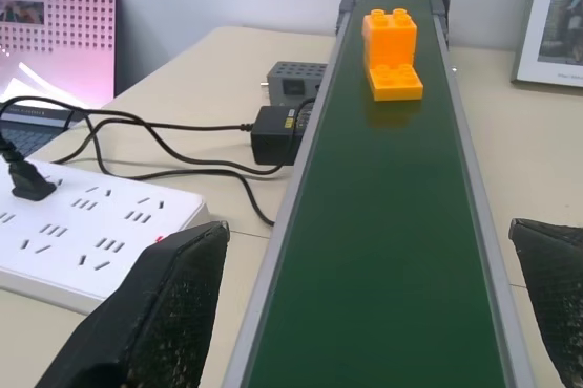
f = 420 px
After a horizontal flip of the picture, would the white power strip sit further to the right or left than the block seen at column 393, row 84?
right
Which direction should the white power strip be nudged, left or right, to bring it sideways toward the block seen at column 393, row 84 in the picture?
right
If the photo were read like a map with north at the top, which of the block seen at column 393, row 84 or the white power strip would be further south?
the white power strip
